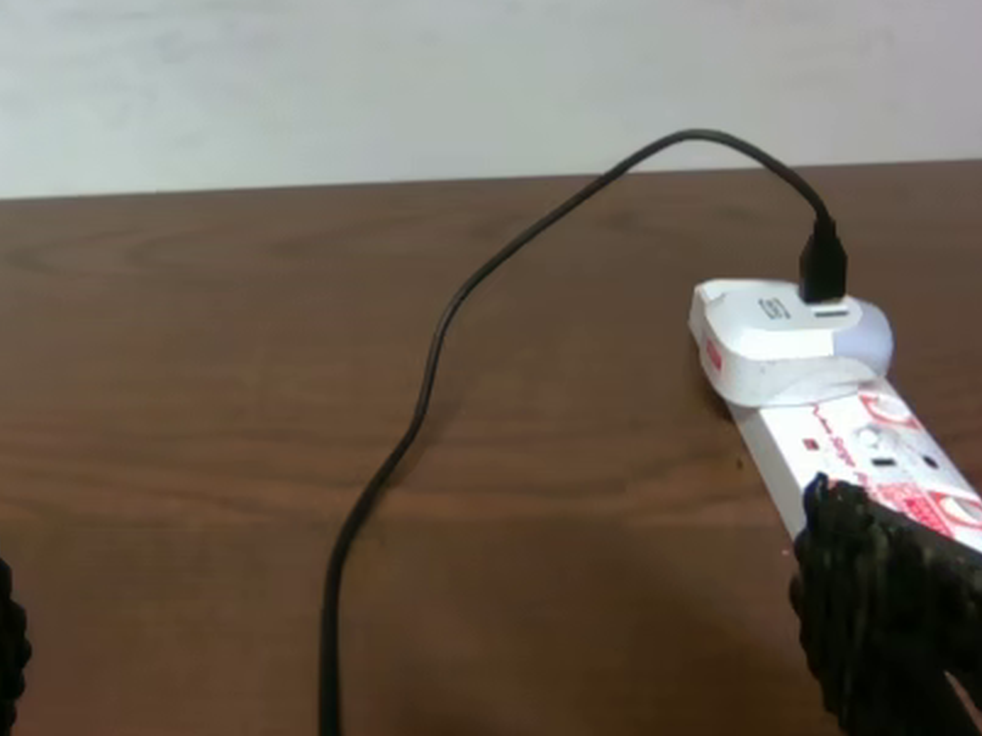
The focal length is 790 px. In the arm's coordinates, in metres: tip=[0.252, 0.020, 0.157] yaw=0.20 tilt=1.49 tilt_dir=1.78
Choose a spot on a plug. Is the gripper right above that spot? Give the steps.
Plug: pixel (788, 327)
Where the gripper would land: below the picture
Offset right in the picture ≈ 0.155 m
Offset up in the picture ≈ 0.208 m
Picture right, in the arm's axes = (cos(yaw), sin(yaw)) = (cos(0.20), sin(0.20)) = (0.980, 0.199)
Picture up, in the arm's axes = (-sin(yaw), cos(yaw)) = (-0.199, 0.980)
Move = offset right × picture right + offset up × picture up = 0.155 × (0.980, 0.199) + 0.208 × (-0.199, 0.980) = (0.111, 0.235) m
Target = tip + move = (0.252, 0.020) + (0.111, 0.235) = (0.363, 0.255) m
Length of the move = √(0.111² + 0.235²) = 0.260 m
Lined up (within 0.02 m)? 0.260 ≥ 0.02, so no
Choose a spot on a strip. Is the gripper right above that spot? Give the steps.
Strip: pixel (878, 454)
Where the gripper would land: below the picture
Offset right in the picture ≈ 0.178 m
Offset up in the picture ≈ 0.168 m
Picture right, in the arm's axes = (cos(yaw), sin(yaw)) = (cos(0.20), sin(0.20)) = (0.980, 0.199)
Picture up, in the arm's axes = (-sin(yaw), cos(yaw)) = (-0.199, 0.980)
Move = offset right × picture right + offset up × picture up = 0.178 × (0.980, 0.199) + 0.168 × (-0.199, 0.980) = (0.141, 0.200) m
Target = tip + move = (0.252, 0.020) + (0.141, 0.200) = (0.393, 0.220) m
Length of the move = √(0.141² + 0.200²) = 0.245 m
Lined up (within 0.02 m)? 0.245 ≥ 0.02, so no
